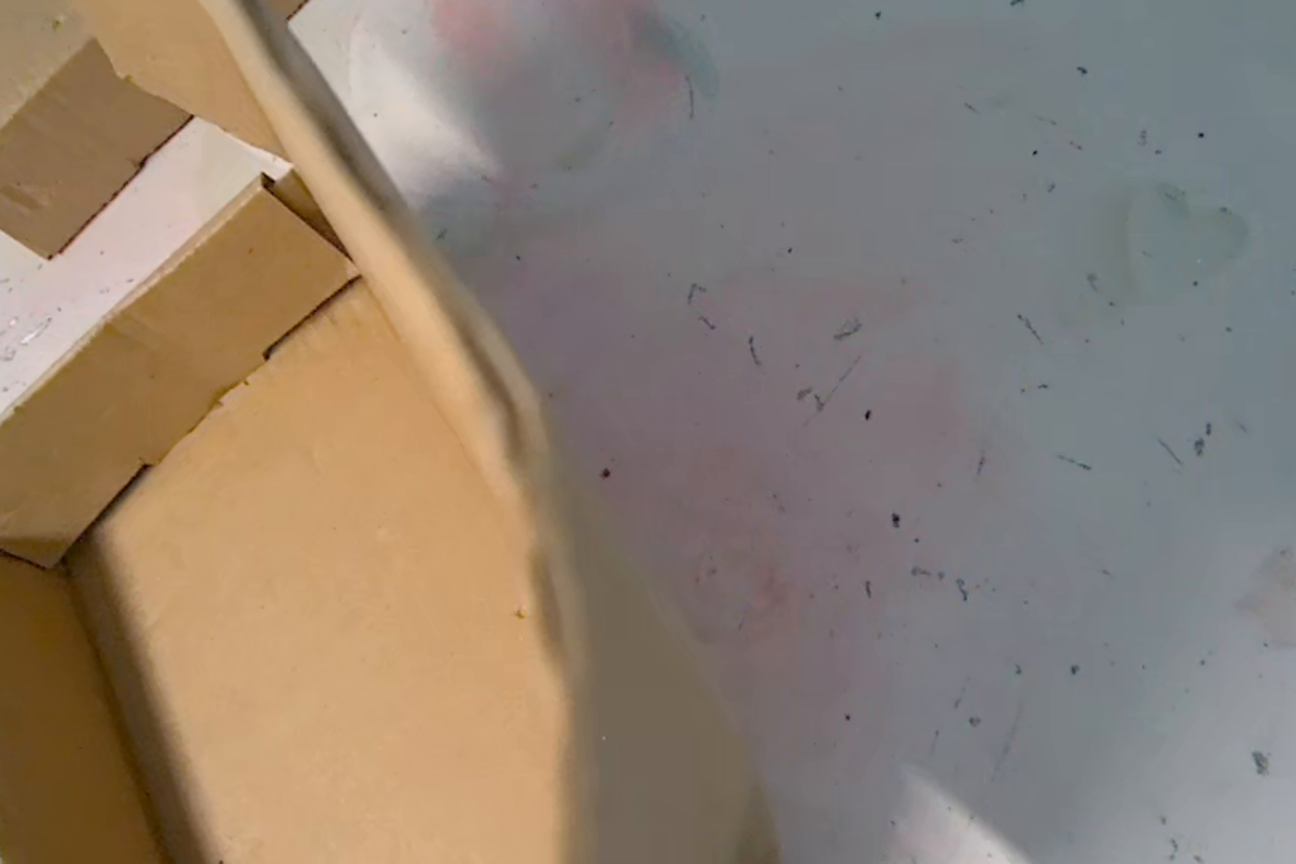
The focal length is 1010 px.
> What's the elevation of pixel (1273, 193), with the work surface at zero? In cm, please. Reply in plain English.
Pixel (1273, 193) is 0.0 centimeters above the work surface.
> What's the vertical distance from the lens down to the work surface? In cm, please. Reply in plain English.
The lens's height over the work surface is 28.2 centimeters.
